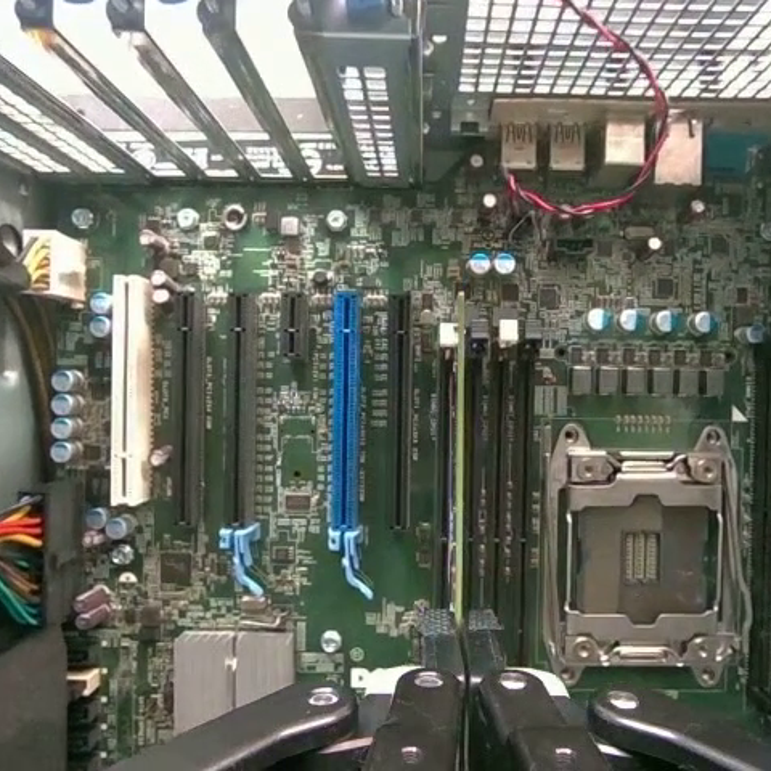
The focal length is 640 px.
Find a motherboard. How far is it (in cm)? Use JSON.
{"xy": [354, 413], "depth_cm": 24.1}
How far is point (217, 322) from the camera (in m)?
0.25
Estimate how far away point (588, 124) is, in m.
0.23
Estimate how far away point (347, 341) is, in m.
0.24
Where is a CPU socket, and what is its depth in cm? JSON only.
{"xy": [643, 534], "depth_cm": 24.5}
